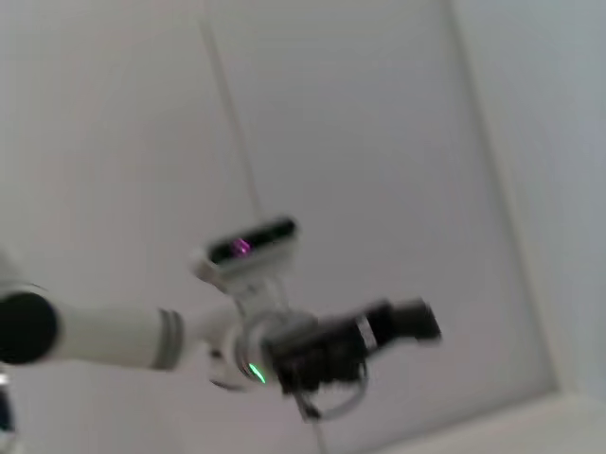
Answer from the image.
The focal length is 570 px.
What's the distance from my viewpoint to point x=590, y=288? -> About 31.3 inches
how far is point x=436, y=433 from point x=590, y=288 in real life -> About 11.8 inches
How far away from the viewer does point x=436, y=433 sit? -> About 33.1 inches
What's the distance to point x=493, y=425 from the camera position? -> About 32.3 inches
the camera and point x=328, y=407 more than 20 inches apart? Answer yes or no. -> Yes
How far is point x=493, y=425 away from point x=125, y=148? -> About 25.7 inches
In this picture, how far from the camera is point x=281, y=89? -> About 33.8 inches
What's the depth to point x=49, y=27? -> About 31.7 inches
